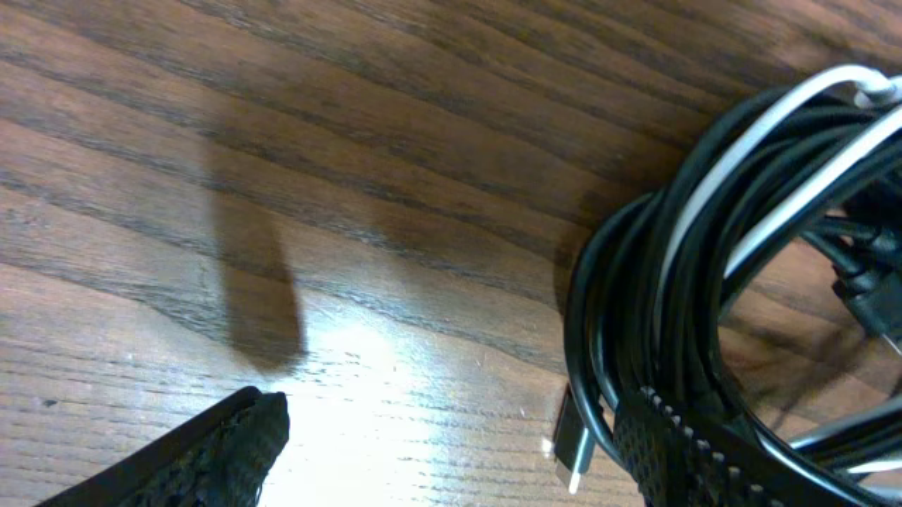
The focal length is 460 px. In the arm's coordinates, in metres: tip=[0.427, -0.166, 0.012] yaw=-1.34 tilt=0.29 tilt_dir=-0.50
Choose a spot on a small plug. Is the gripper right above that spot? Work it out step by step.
Small plug: at (574, 442)
Going straight down, the gripper lands at: (435, 371)
Error right in the picture ≈ 0.037 m
Error up in the picture ≈ -0.022 m
Picture right, in the arm's axes = (cos(yaw), sin(yaw)) = (cos(-1.34), sin(-1.34)) = (0.229, -0.973)
Picture up, in the arm's axes = (-sin(yaw), cos(yaw)) = (0.973, 0.229)
Move = error right · picture right + error up · picture up = 0.037 · (0.229, -0.973) + (-0.022) · (0.973, 0.229) = (-0.013, -0.041) m
Target = tip + move = (0.427, -0.166) + (-0.013, -0.041) = (0.414, -0.207) m
Distance to move = √((-0.013)² + (-0.041)²) = 0.043 m
Lined up (within 0.02 m)? 0.043 ≥ 0.02, so no
